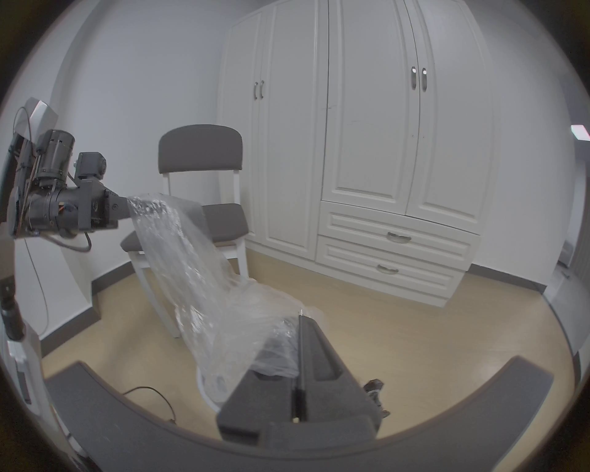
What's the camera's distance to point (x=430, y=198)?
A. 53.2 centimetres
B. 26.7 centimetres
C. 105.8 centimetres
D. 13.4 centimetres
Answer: A.
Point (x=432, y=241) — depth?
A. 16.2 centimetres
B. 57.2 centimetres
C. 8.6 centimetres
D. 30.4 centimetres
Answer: B.
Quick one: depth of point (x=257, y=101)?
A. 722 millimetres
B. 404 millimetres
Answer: A.
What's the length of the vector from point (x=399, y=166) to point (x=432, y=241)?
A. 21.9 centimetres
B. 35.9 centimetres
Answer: B.
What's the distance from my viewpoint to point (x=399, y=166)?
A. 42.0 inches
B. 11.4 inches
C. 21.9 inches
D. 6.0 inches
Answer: C.
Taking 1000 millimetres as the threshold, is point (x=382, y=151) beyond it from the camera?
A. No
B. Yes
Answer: A.
